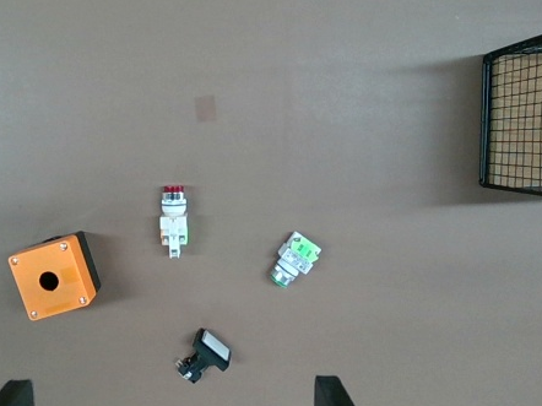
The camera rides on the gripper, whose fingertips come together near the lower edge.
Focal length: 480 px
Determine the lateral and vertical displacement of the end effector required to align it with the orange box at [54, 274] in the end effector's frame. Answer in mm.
The gripper should go 162 mm left and 43 mm down.
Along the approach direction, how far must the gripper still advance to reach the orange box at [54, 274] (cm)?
I'd say 36.6 cm.
